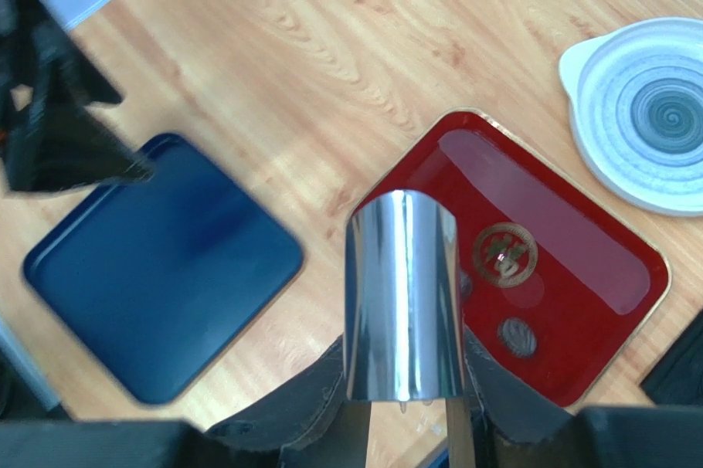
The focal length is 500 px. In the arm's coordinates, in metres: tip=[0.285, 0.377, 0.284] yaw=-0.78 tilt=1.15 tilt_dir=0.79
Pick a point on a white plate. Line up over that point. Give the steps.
White plate: pixel (684, 116)
Going straight down, the gripper lands at: (403, 333)
Error right in the picture ≈ 0.247 m
Error up in the picture ≈ 0.232 m
Picture right, in the arm's axes = (cos(yaw), sin(yaw)) = (cos(-0.78), sin(-0.78)) = (0.711, -0.703)
Picture up, in the arm's axes = (-sin(yaw), cos(yaw)) = (0.703, 0.711)
Move = error right × picture right + error up × picture up = 0.247 × (0.711, -0.703) + 0.232 × (0.703, 0.711) = (0.339, -0.009) m
Target = tip + move = (0.285, 0.377) + (0.339, -0.009) = (0.624, 0.368) m
Distance to move = √(0.339² + (-0.009)²) = 0.339 m
Already lined up (within 0.02 m)? 0.339 ≥ 0.02, so no
